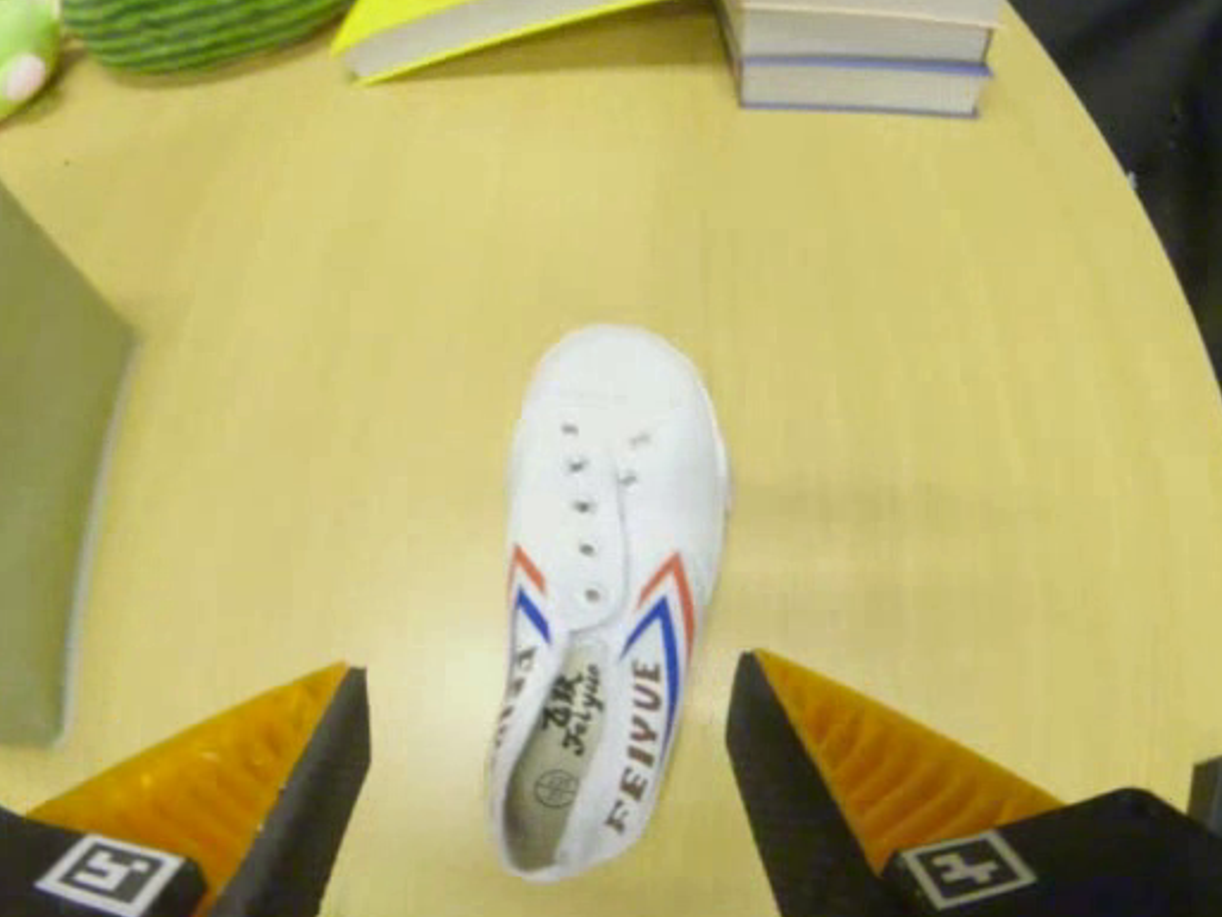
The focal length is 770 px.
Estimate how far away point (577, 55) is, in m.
0.505
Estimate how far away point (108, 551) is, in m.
0.348
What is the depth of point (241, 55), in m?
0.534
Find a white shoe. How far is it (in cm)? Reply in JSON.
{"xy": [622, 477], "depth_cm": 27.9}
